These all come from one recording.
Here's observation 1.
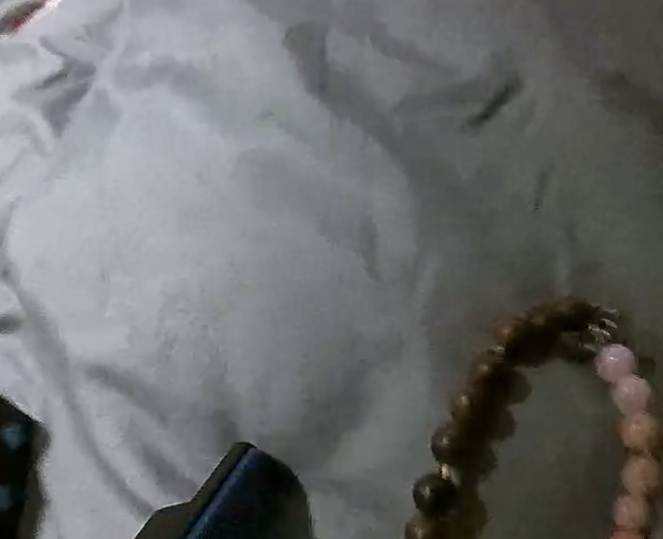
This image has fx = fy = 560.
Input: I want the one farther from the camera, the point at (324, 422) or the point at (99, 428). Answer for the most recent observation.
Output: point at (99, 428)
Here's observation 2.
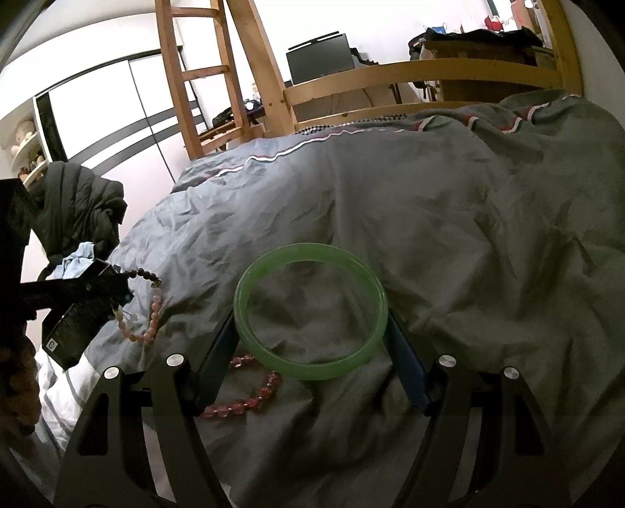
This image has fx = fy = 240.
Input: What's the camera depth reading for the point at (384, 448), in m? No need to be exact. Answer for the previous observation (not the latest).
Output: 0.11
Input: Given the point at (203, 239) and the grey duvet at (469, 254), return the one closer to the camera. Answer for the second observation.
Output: grey duvet at (469, 254)
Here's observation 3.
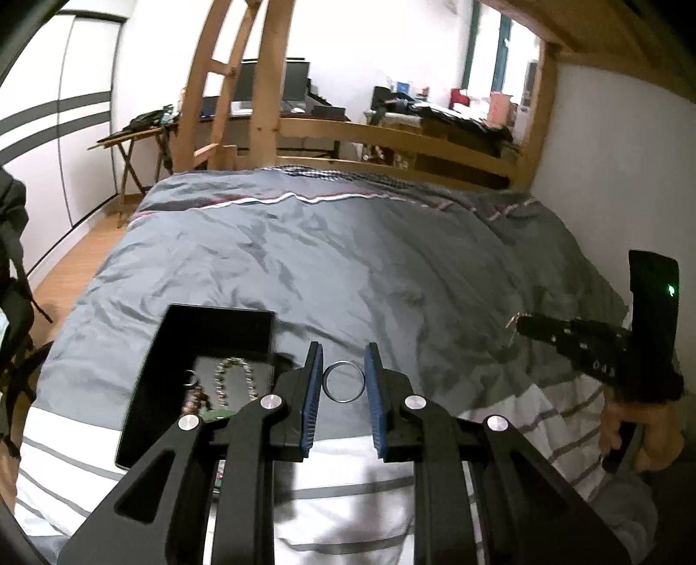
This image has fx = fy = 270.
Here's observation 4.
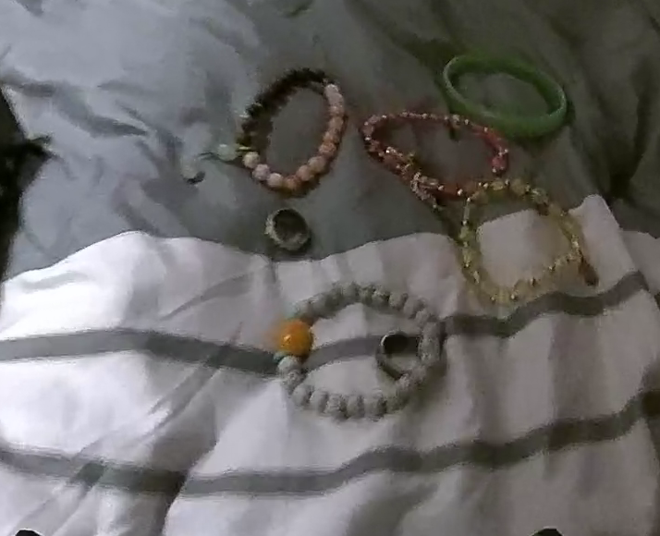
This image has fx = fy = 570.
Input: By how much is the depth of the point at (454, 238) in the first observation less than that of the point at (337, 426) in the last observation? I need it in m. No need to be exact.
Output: 0.09
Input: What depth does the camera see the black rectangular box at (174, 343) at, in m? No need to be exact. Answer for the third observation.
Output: 0.23
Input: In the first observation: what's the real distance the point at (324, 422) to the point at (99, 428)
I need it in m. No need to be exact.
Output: 0.07
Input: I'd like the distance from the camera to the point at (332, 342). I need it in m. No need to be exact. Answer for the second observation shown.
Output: 0.15
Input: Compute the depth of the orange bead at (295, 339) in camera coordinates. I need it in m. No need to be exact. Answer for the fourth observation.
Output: 0.23
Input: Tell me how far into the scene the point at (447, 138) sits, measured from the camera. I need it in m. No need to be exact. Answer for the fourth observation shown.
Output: 0.29
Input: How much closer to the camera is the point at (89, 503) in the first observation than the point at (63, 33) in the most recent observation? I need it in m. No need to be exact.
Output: 0.22
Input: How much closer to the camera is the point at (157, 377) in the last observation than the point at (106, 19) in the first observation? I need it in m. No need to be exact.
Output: 0.12
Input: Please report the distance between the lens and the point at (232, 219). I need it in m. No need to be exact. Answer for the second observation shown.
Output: 0.31
